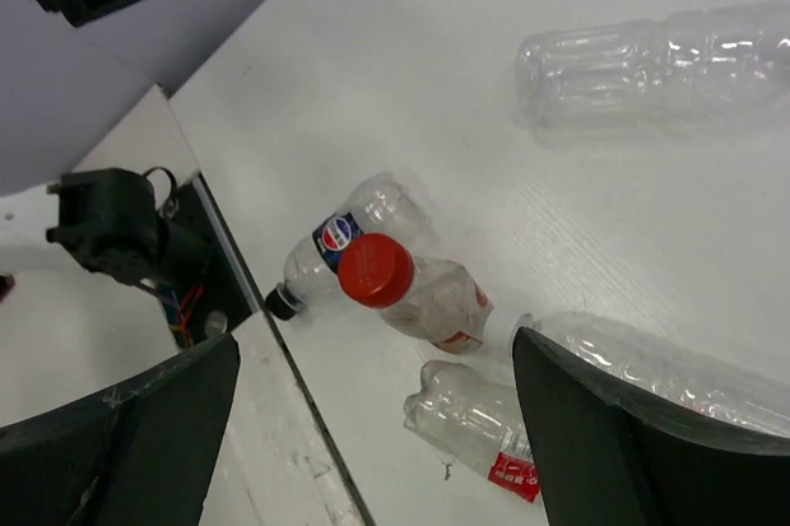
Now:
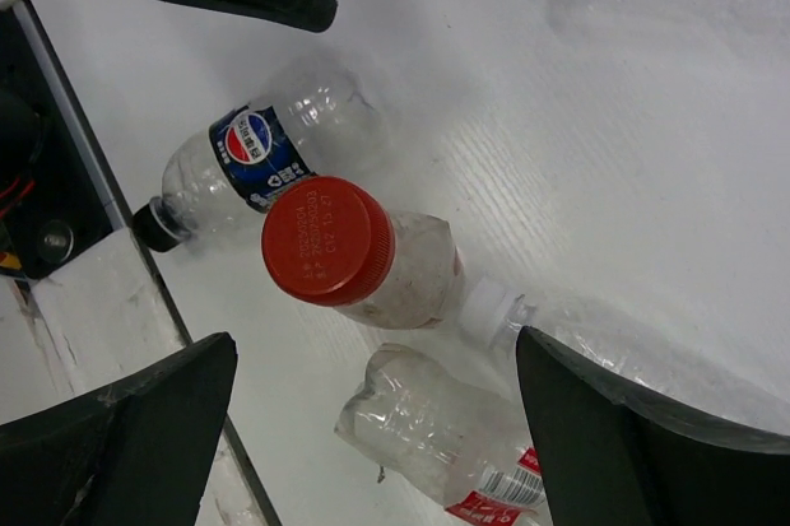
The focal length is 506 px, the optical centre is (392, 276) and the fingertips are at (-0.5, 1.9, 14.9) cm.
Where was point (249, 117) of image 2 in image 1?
[336, 221]
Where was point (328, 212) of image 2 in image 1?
[371, 249]
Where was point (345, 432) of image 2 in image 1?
[412, 426]
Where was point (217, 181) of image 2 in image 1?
[318, 265]
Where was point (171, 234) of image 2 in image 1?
[290, 307]
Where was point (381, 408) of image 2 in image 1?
[430, 398]
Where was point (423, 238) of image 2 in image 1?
[441, 271]
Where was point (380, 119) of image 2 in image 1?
[424, 212]
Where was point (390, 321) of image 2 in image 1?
[425, 328]
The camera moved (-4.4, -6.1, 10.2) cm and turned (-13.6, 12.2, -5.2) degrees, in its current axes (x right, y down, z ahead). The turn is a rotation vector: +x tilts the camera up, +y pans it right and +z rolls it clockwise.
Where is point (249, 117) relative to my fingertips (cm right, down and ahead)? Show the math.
Match in image 1: (336, 221)
Lens distortion: small
Corrected for the turn = (336, 221) rotated by (13.6, -12.2, 5.2) degrees = (227, 77)
Parallax in y = 77 - 117 = -40 px
Pixels from centre = 77 - 276 = -199 px
Depth = (focal length · move down - pixels from centre · move ahead) / parallax = (506 · (-6.1) - (-199) · 10.2) / (-40) = (-3086.6 - (-2029.8)) / (-40) = -1056.8 / (-40) = 26.4 cm
Right of the camera = (x - centre x) · depth / focal length = (249 - 392) · 26.4 / 506 = -7.5 cm
Down from the camera = (y - centre y) · depth / focal length = (117 - 276) · 26.4 / 506 = -8.3 cm
Offset = (right, down, depth) - fingertips = (-7.5, -8.3, 26.4) - (-0.5, 1.9, 14.9) = (-7.0, -10.2, 11.5) cm
Would closing now pinch that exact spot? no
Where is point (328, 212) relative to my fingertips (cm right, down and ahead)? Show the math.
Match in image 1: (371, 249)
Lens distortion: small
Corrected for the turn = (371, 249) rotated by (13.6, -12.2, 5.2) degrees = (265, 114)
Parallax in y = 114 - 212 = -98 px
Pixels from centre = 114 - 276 = -162 px
Depth = (focal length · move down - pixels from centre · move ahead) / parallax = (506 · (-6.1) - (-162) · 10.2) / (-98) = (-3086.6 - (-1652.4)) / (-98) = -1434.2 / (-98) = 14.6 cm
Right of the camera = (x - centre x) · depth / focal length = (328 - 392) · 14.6 / 506 = -1.8 cm
Down from the camera = (y - centre y) · depth / focal length = (212 - 276) · 14.6 / 506 = -1.8 cm
Offset = (right, down, depth) - fingertips = (-1.8, -1.8, 14.6) - (-0.5, 1.9, 14.9) = (-1.3, -3.7, -0.3) cm
Would closing now pinch that exact spot? no
